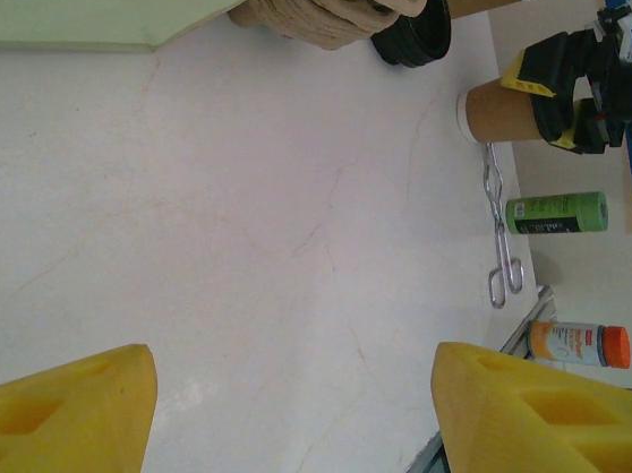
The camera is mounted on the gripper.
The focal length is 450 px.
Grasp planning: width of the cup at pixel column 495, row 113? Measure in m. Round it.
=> 0.08 m
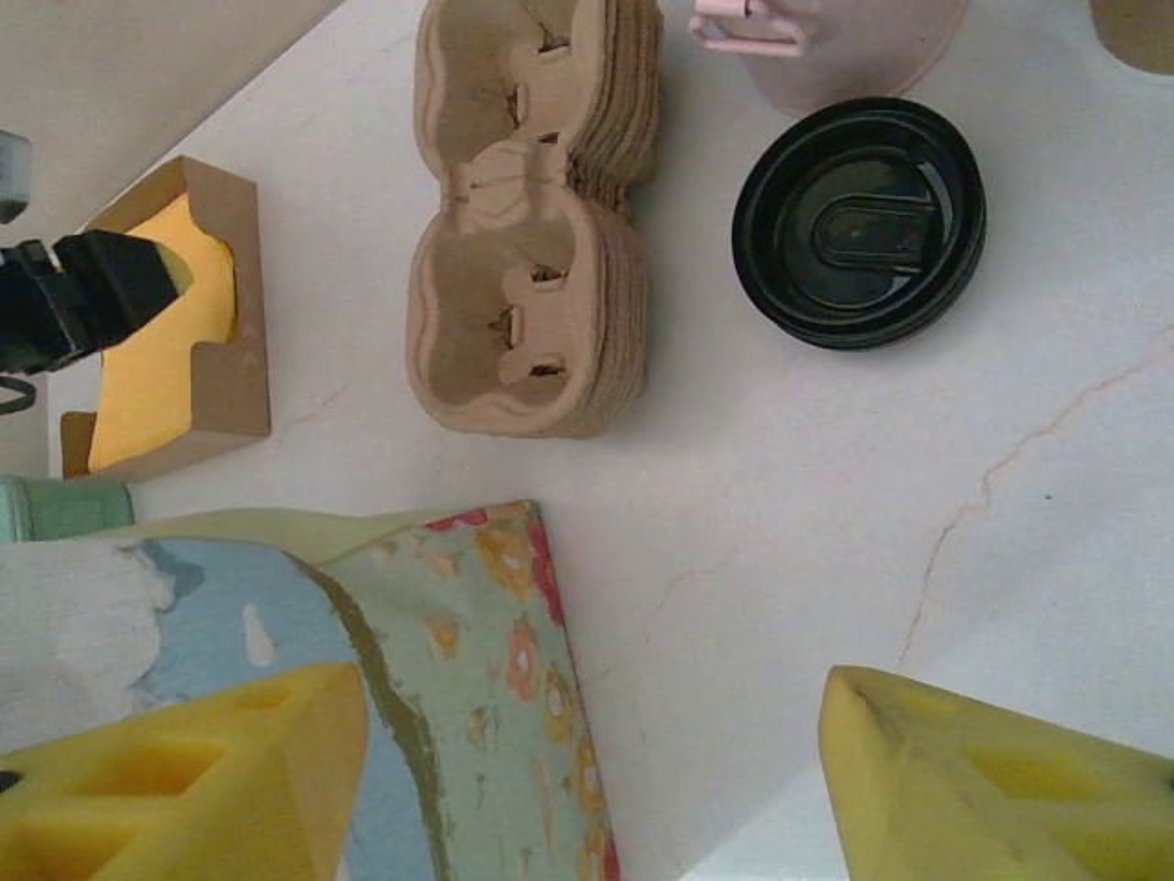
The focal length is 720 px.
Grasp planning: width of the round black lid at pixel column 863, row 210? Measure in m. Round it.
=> 0.09 m
